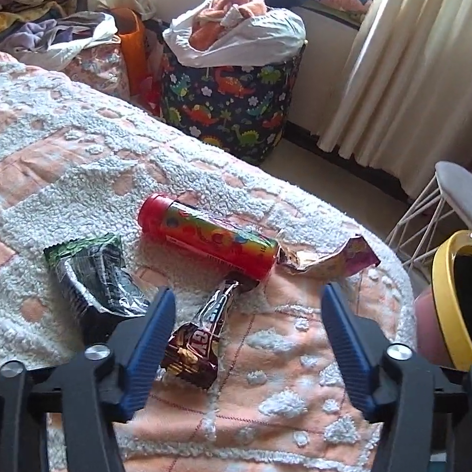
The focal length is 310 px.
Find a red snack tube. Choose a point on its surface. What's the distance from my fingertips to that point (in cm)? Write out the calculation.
Where the fingertips would meet: at (243, 300), depth ≈ 13.1 cm
Red snack tube: at (208, 239), depth ≈ 19.0 cm
Forward = object depth − fingertip depth = 19.0 − 13.1 = 5.9 cm
Right of the fingertips ≈ -2.2 cm
Down from the fingertips ≈ -2.3 cm
Total distance = √(forward² + right² + down²) = √(5.9² + (-2.2)² + (-2.3)²) = 6.7 cm
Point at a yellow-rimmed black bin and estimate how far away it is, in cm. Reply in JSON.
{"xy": [445, 281], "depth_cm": 22.4}
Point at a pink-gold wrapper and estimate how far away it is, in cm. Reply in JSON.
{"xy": [325, 259], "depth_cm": 22.1}
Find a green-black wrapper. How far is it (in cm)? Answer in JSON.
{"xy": [95, 281], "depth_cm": 15.0}
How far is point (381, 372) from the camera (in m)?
0.07
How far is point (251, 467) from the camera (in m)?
0.12
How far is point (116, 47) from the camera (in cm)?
108.4
